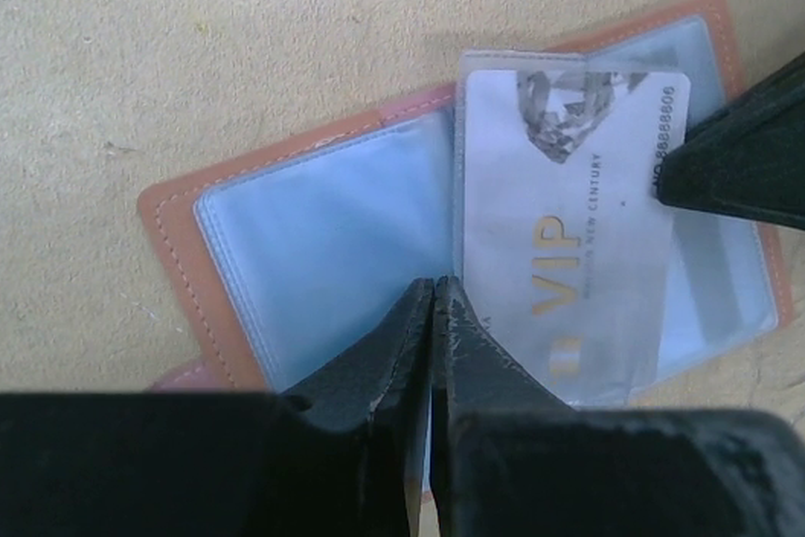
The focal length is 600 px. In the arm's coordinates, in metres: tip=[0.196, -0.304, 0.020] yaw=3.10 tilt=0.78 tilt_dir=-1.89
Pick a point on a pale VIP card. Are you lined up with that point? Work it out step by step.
Pale VIP card: at (566, 232)
Going straight down, the gripper lands at: (426, 283)
Offset right in the picture: about 0.033 m
Offset up in the picture: about 0.014 m
Picture right, in the arm's axes = (cos(yaw), sin(yaw)) = (cos(3.10), sin(3.10)) = (-0.999, 0.042)
Picture up, in the arm's axes = (-sin(yaw), cos(yaw)) = (-0.042, -0.999)
Move = offset right * picture right + offset up * picture up = 0.033 * (-0.999, 0.042) + 0.014 * (-0.042, -0.999) = (-0.034, -0.013) m
Target = tip + move = (0.196, -0.304) + (-0.034, -0.013) = (0.162, -0.317) m
Length of the move = sqrt((-0.034)^2 + (-0.013)^2) = 0.036 m
Lined up (within 0.02 m)? 0.036 >= 0.02, so no
